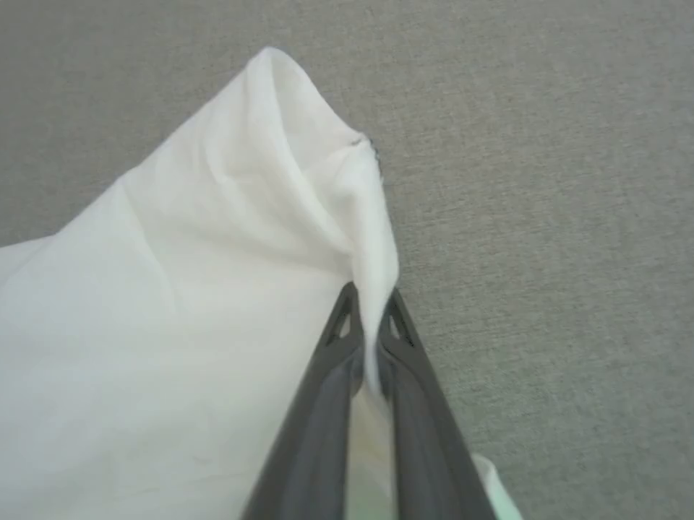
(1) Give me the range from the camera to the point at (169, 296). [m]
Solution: 0.128 m
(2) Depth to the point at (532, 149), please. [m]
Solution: 0.149 m
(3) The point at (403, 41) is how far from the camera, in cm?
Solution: 17.1 cm
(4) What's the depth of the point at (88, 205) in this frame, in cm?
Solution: 16.4 cm
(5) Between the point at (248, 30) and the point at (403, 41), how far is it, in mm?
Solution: 83 mm
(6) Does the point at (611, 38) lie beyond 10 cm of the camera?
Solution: yes
